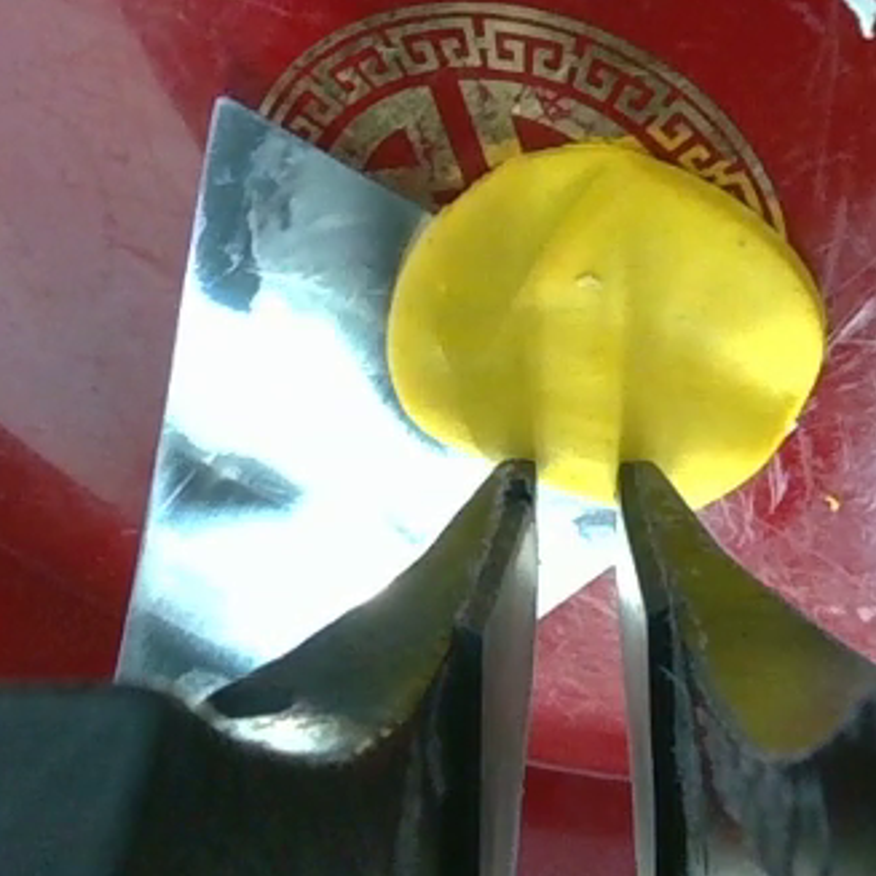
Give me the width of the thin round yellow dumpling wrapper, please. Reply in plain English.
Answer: Close to 5.1 cm.
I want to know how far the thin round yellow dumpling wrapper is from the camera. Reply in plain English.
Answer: Looks like 13.4 cm.
